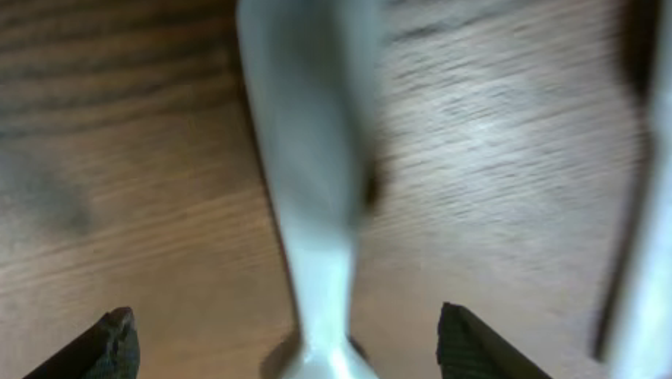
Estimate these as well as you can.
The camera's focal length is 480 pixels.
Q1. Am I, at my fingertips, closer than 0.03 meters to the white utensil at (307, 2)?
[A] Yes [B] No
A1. B

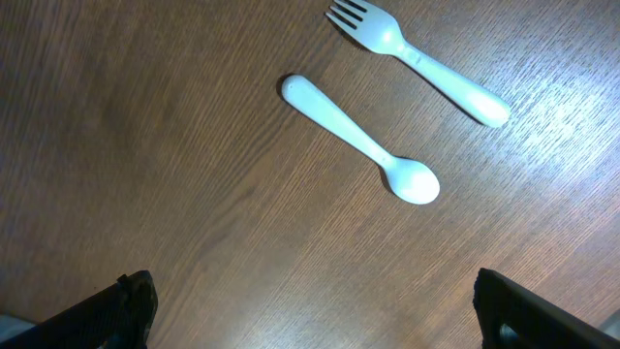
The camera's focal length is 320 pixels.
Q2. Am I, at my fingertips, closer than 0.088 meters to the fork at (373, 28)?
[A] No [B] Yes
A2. A

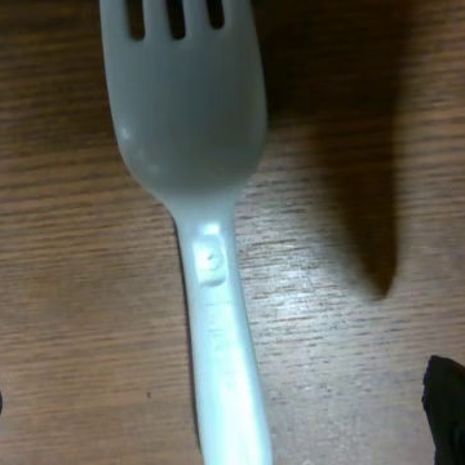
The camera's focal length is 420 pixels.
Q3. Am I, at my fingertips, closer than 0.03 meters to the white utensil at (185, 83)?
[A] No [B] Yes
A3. A

